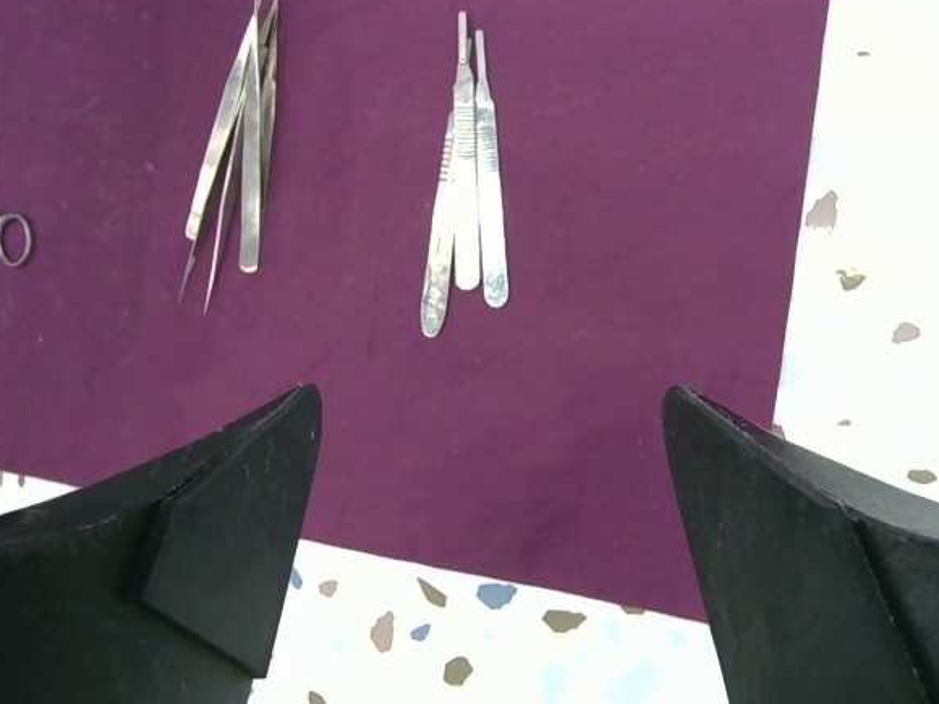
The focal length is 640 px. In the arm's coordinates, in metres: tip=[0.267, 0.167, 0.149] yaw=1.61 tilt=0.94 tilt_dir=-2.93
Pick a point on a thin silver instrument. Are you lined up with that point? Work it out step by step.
Thin silver instrument: at (489, 177)
Going straight down, the gripper lands at: (564, 378)
Offset right in the image ≈ -0.032 m
Offset up in the image ≈ 0.090 m
Image right, in the arm's axes = (cos(yaw), sin(yaw)) = (cos(1.61), sin(1.61)) = (-0.039, 0.999)
Image up, in the arm's axes = (-sin(yaw), cos(yaw)) = (-0.999, -0.039)
Move = offset right × image right + offset up × image up = -0.032 × (-0.039, 0.999) + 0.090 × (-0.999, -0.039) = (-0.089, -0.035) m
New position = tip + move = (0.267, 0.167) + (-0.089, -0.035) = (0.178, 0.132) m
Distance to move = √((-0.089)² + (-0.035)²) = 0.096 m
Lined up (within 0.02 m)? 0.096 ≥ 0.02, so no
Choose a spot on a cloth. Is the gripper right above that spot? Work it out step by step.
Cloth: at (492, 449)
Going straight down, the gripper lands at: (564, 378)
Offset right in the image ≈ -0.033 m
Offset up in the image ≈ -0.033 m
Image right, in the arm's axes = (cos(yaw), sin(yaw)) = (cos(1.61), sin(1.61)) = (-0.039, 0.999)
Image up, in the arm's axes = (-sin(yaw), cos(yaw)) = (-0.999, -0.039)
Move = offset right × image right + offset up × image up = -0.033 × (-0.039, 0.999) + (-0.033) × (-0.999, -0.039) = (0.034, -0.032) m
New position = tip + move = (0.267, 0.167) + (0.034, -0.032) = (0.301, 0.135) m
Distance to move = √(0.034² + (-0.032)²) = 0.047 m
Lined up (within 0.02 m)? 0.047 ≥ 0.02, so no
